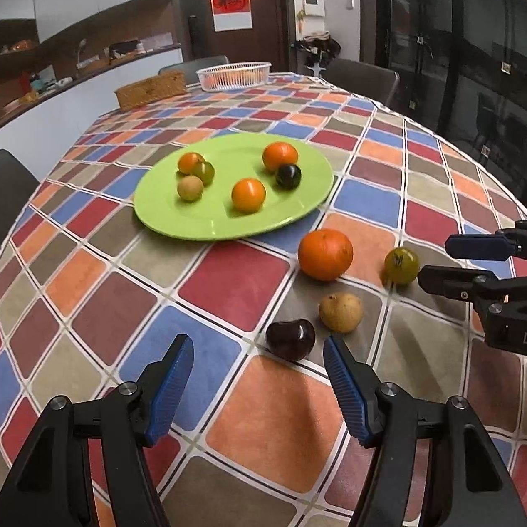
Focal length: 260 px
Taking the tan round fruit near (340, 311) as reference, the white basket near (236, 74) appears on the left side in the photo.
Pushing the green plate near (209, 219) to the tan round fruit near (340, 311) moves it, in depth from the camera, closer
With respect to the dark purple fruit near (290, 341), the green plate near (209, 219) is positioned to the left in the frame.
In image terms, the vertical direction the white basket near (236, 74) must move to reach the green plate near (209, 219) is down.
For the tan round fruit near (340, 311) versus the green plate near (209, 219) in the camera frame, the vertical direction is down.
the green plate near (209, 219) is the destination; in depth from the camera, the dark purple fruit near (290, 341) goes farther
